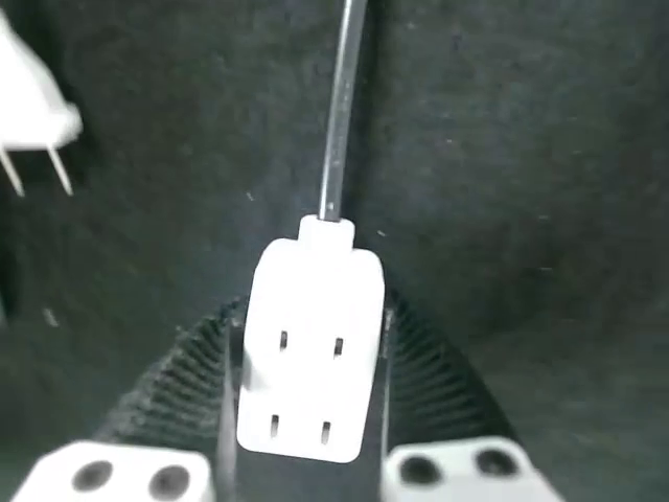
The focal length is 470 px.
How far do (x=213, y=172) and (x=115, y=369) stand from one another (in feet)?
0.237

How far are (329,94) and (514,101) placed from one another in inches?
1.68

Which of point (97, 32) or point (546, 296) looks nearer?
point (97, 32)

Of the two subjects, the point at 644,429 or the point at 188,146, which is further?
the point at 644,429

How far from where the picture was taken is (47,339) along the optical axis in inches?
5.63

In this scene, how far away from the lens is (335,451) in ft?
0.397

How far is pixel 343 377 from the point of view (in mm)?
116

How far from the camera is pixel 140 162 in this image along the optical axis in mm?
120

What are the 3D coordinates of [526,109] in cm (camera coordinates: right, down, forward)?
(4.6, -3.1, 11.0)

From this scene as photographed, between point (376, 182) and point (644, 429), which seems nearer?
point (376, 182)

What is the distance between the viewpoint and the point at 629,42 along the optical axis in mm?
104

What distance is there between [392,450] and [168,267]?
3.15 inches

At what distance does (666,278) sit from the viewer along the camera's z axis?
125 mm

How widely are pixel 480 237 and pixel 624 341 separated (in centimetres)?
5.3

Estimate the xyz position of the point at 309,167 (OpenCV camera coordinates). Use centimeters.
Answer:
(-0.5, -1.9, 11.8)

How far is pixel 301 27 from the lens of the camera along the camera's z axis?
0.106 meters

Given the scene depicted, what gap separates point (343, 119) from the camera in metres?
0.107
